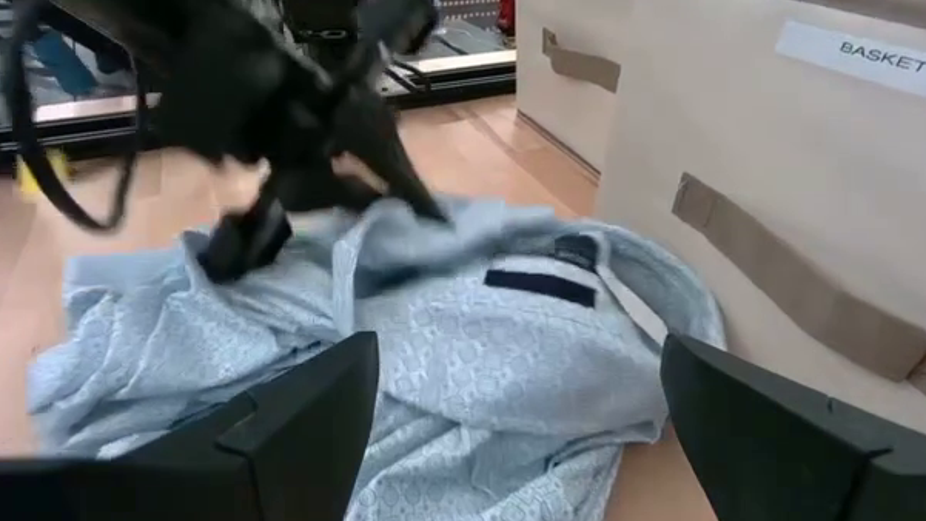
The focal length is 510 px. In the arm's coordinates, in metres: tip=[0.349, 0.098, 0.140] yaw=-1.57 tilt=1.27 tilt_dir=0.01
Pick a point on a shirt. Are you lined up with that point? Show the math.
Shirt: at (449, 333)
Spot straight below the gripper: below the picture
Offset right in the picture ≈ -0.027 m
Offset up in the picture ≈ 0.079 m
Picture right, in the arm's axes = (cos(yaw), sin(yaw)) = (cos(-1.57), sin(-1.57)) = (0.001, -1.000)
Picture up, in the arm's axes = (-sin(yaw), cos(yaw)) = (1.000, 0.001)
Move = offset right · picture right + offset up · picture up = -0.027 · (0.001, -1.000) + 0.079 · (1.000, 0.001) = (0.079, 0.027) m
Goal = tip + move = (0.349, 0.098) + (0.079, 0.027) = (0.428, 0.125) m
Length of the move = √(0.079² + 0.027²) = 0.083 m
Lined up (within 0.02 m)? 0.083 ≥ 0.02, so no
